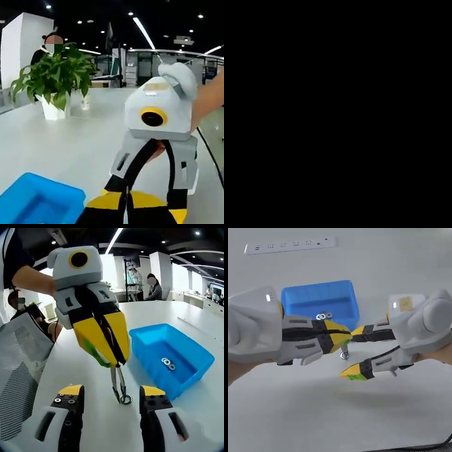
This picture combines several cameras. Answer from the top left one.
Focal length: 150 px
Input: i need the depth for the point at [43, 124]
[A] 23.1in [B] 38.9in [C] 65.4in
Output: [A]
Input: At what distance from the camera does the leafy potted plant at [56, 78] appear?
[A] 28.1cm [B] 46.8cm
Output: [B]
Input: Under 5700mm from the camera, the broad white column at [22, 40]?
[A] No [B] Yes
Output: [B]
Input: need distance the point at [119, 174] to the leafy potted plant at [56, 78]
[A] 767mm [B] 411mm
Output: [B]
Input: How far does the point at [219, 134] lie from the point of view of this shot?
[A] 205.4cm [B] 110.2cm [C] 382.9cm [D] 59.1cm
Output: [A]
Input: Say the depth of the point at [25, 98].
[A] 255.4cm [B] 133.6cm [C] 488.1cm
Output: [A]
